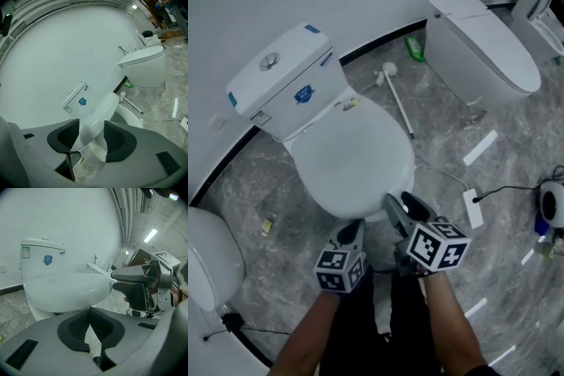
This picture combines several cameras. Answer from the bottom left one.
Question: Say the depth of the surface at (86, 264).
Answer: ~101.9 centimetres

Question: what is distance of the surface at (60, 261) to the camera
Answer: ~39.0 centimetres

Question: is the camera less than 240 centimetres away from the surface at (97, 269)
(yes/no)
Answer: Yes

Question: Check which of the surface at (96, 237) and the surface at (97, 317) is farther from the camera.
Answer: The surface at (96, 237)

